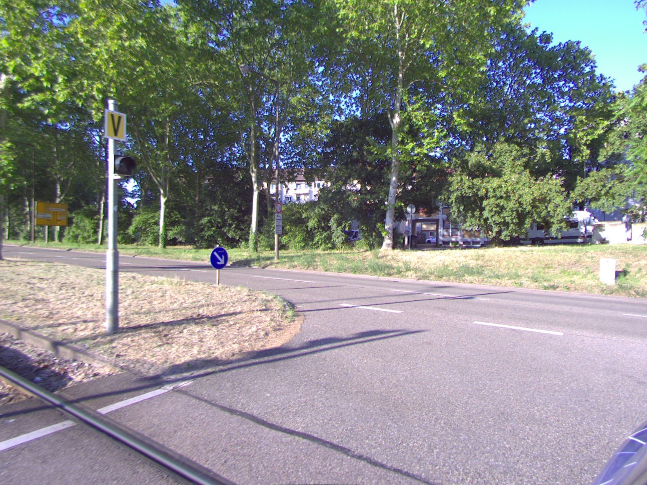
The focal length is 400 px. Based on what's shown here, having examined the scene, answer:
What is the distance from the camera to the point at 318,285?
12877 mm

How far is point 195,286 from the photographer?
33.5 ft

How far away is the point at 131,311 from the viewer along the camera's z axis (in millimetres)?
7260

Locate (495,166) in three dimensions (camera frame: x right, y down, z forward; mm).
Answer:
(10609, -4493, 24767)

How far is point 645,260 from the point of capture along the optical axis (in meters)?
15.5

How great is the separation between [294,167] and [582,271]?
34.4 m

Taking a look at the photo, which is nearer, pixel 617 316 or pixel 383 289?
pixel 617 316

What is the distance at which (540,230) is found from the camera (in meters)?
31.8

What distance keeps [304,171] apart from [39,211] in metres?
26.7

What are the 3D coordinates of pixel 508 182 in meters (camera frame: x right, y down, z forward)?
(10.21, -3.22, 22.27)

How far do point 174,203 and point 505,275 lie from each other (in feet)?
120

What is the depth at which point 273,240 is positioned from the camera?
3456 cm

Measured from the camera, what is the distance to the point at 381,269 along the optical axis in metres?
17.6

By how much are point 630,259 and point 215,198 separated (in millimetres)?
31374

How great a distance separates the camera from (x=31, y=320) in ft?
21.5

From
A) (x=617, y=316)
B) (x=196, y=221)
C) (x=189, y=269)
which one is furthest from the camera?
(x=196, y=221)

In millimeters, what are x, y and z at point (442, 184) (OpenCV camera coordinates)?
(7320, -3463, 24840)

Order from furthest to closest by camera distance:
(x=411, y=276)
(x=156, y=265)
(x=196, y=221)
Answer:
(x=196, y=221)
(x=156, y=265)
(x=411, y=276)

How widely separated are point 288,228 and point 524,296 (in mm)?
23638

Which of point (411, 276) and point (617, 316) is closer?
point (617, 316)

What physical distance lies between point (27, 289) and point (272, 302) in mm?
6127

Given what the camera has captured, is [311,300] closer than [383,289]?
Yes

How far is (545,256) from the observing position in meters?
17.5
